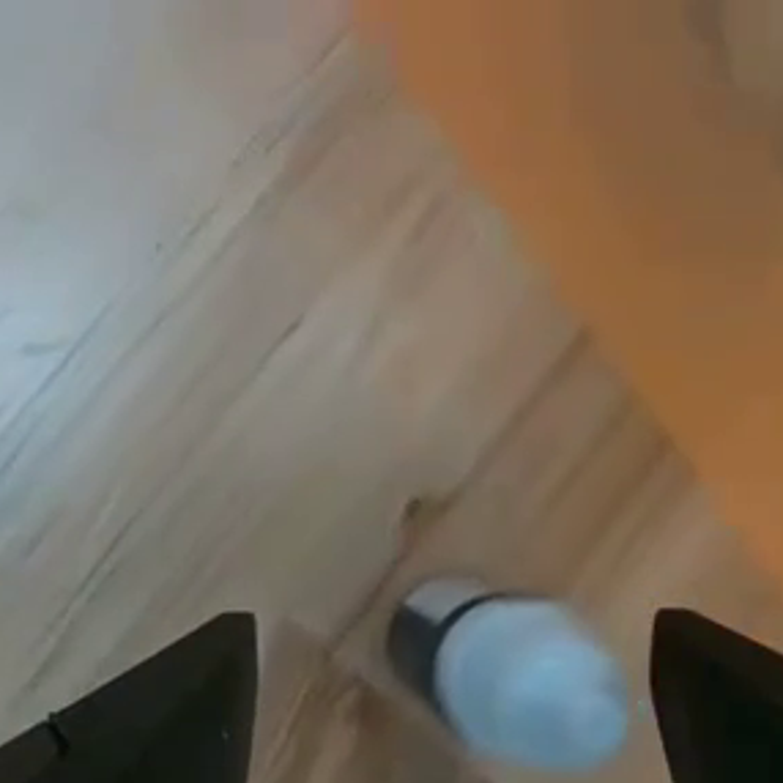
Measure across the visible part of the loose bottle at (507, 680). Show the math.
Actual size ≈ 1.9 cm
Opposite edges: (489, 759), (527, 594)
Size in the image = √((527 − 489)² + (759 − 594)²) = 169 px
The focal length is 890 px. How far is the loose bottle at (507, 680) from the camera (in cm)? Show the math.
Depth = focal length × actual size ÷ size in the image = 890 × 1.9 ÷ 169 = 10.0 cm
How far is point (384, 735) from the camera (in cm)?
13.3
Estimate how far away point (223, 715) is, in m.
0.090
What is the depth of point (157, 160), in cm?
12.6
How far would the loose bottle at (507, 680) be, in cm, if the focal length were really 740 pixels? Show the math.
Depth = focal length × actual size ÷ size in the image = 740 × 1.9 ÷ 169 = 8.3 cm
